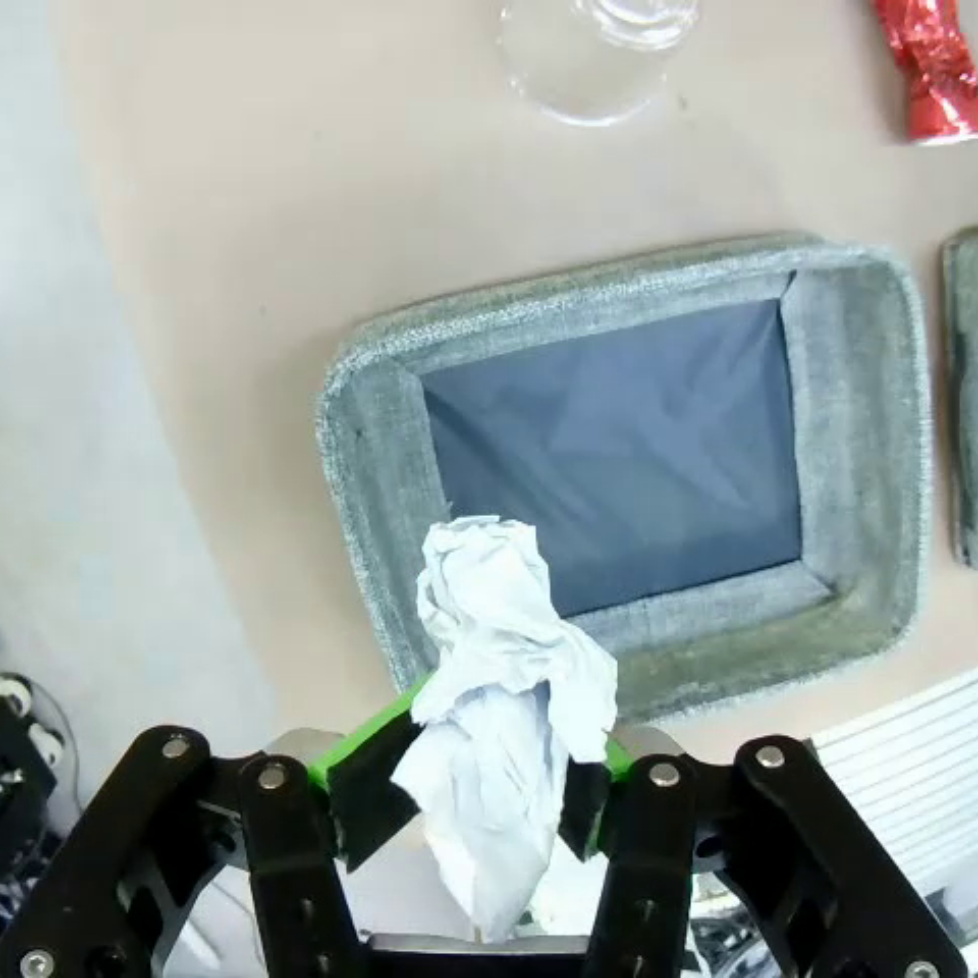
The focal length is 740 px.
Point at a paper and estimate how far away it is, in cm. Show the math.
Position in the image: (516, 701)
Opposite edges: (415, 719), (603, 743)
Size in the image = √((603 - 415)² + (743 - 719)²) = 190 px
Real size ≈ 3.2 cm
Distance from the camera = focal length · real size / size in the image = 740 · 3.2 / 190 = 12.5 cm
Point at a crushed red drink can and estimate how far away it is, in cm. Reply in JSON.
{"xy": [924, 35], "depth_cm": 28.1}
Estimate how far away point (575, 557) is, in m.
0.42
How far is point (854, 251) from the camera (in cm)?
28.3
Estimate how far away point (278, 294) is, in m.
0.37
